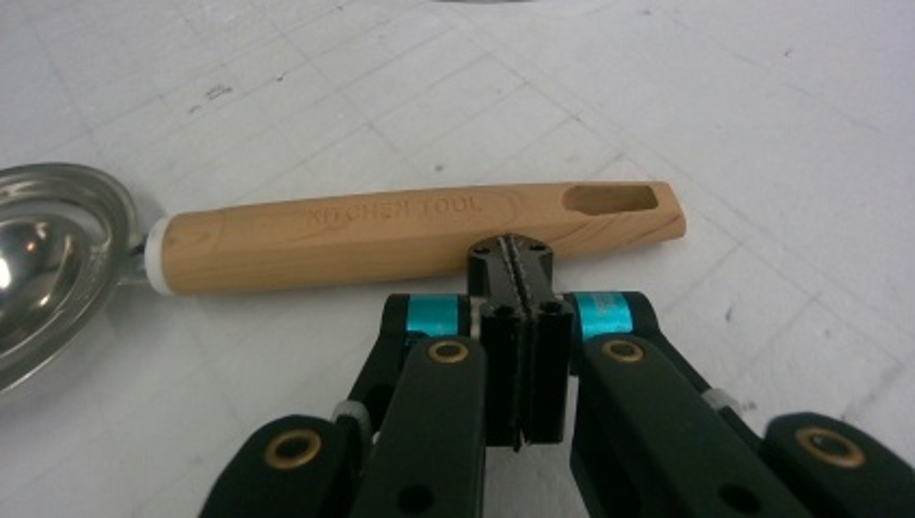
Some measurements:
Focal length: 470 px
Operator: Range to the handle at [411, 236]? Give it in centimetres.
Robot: Its depth is about 10.5 centimetres.
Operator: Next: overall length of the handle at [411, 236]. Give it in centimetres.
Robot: It's about 12.7 centimetres long.
